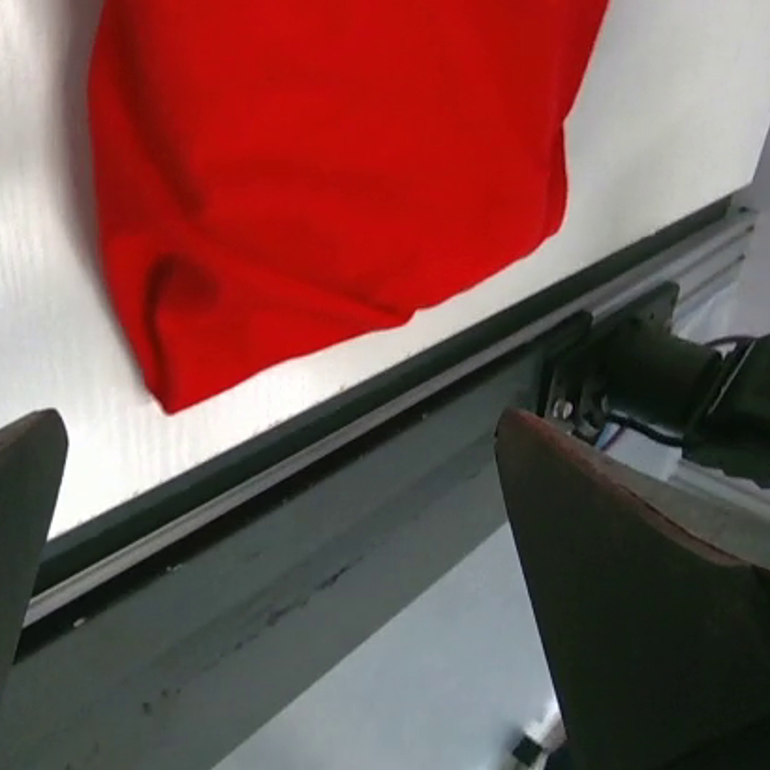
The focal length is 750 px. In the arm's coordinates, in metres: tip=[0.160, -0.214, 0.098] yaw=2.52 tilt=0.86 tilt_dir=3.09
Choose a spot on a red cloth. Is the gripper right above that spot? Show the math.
Red cloth: pixel (340, 62)
Spot straight below the gripper: (56, 315)
Gap right in the picture ≈ 0.075 m
Gap up in the picture ≈ 0.061 m
Picture right, in the arm's axes = (cos(yaw), sin(yaw)) = (cos(2.52), sin(2.52)) = (-0.813, 0.582)
Picture up, in the arm's axes = (-sin(yaw), cos(yaw)) = (-0.582, -0.813)
Move = gap right × picture right + gap up × picture up = 0.075 × (-0.813, 0.582) + 0.061 × (-0.582, -0.813) = (-0.096, -0.006) m
New position = tip + move = (0.160, -0.214) + (-0.096, -0.006) = (0.064, -0.220) m
Distance to move = √((-0.096)² + (-0.006)²) = 0.096 m
Lined up (within 0.02 m)? 0.096 ≥ 0.02, so no
